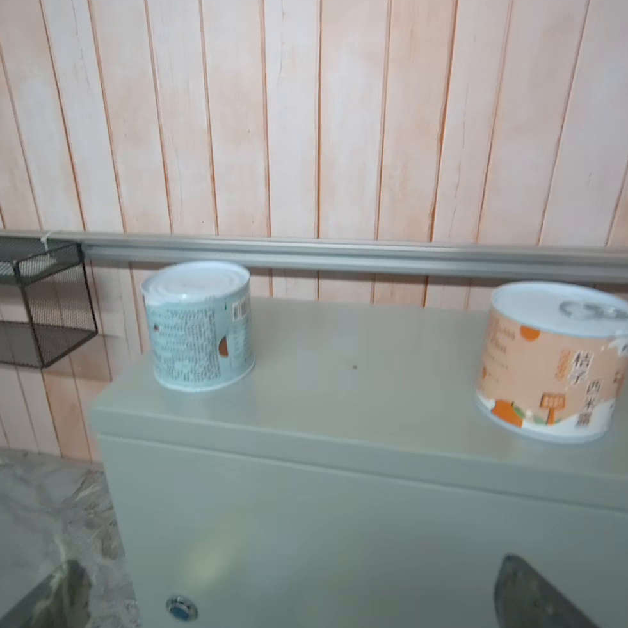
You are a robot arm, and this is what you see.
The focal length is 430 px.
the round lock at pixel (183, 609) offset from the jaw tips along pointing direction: 15 centimeters
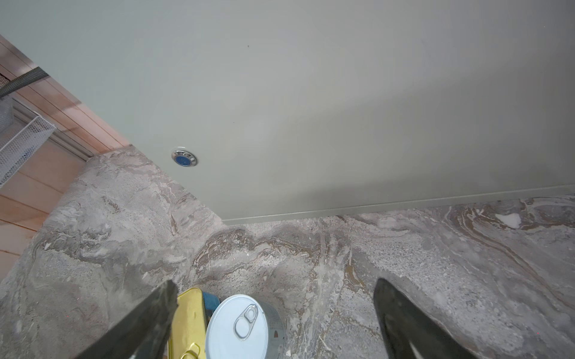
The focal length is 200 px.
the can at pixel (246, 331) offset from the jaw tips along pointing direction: 6 centimeters
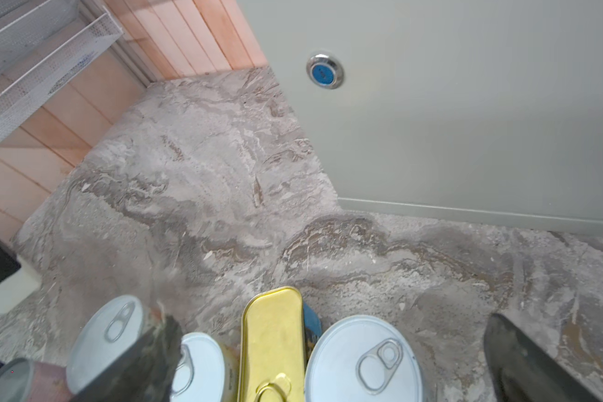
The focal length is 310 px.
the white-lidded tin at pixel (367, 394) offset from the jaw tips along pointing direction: 4 centimeters
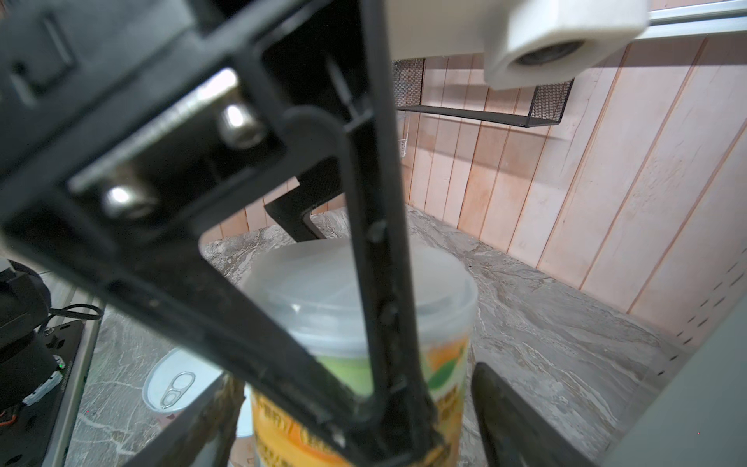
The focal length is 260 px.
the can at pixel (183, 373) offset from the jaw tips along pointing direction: 11 centimeters
